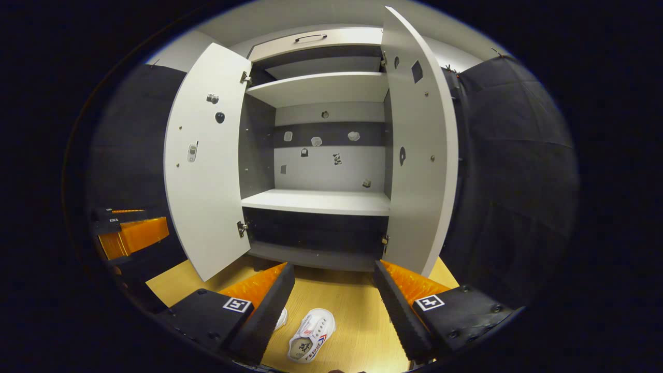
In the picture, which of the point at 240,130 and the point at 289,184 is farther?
the point at 289,184

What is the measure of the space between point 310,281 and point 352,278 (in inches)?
6.17

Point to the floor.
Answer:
(352, 321)

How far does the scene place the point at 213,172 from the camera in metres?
0.362

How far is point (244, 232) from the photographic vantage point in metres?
0.493

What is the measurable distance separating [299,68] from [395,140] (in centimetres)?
56.7

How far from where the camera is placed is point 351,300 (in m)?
0.414

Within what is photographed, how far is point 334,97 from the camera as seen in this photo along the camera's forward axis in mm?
562

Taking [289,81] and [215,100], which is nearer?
[215,100]

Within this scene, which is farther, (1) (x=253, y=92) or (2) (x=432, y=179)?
(1) (x=253, y=92)

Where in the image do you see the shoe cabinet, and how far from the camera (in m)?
[316, 202], 0.488 m

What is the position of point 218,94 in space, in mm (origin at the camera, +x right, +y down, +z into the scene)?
(-327, -314, 307)

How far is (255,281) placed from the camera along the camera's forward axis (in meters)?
0.104

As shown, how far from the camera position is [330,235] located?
2.152 ft

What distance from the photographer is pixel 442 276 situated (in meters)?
0.497

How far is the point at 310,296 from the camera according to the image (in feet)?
1.419

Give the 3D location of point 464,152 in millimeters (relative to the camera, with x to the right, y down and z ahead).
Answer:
(875, -293, 806)

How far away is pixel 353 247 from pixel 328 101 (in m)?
0.672

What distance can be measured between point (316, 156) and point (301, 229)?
1.200ft
